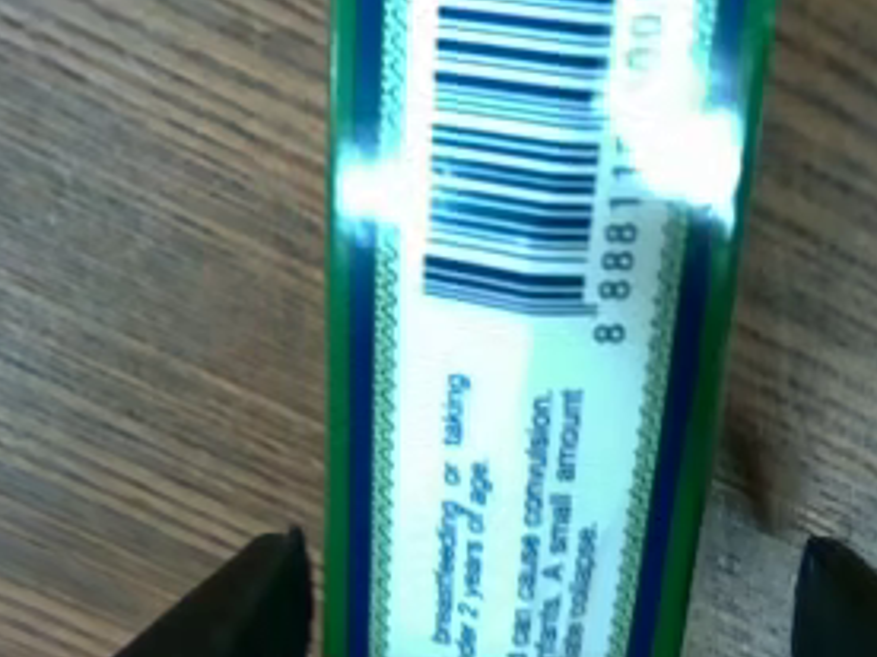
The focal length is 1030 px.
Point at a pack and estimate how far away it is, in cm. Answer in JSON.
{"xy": [509, 325], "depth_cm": 6.4}
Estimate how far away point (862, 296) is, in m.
0.10
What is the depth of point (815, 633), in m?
0.09
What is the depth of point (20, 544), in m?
0.11
